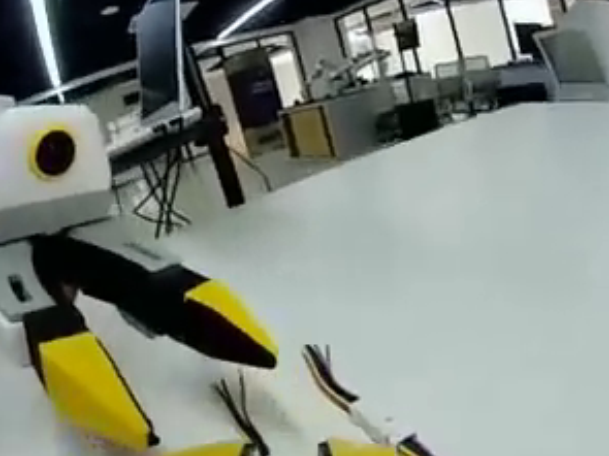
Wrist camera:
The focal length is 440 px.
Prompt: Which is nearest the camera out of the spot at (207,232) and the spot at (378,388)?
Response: The spot at (378,388)

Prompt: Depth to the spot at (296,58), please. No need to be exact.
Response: About 577 centimetres

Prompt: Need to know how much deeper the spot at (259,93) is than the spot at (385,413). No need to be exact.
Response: About 559 centimetres

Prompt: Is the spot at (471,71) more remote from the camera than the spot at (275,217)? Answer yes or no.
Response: Yes

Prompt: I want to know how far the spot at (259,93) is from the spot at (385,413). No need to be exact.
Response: About 595 centimetres

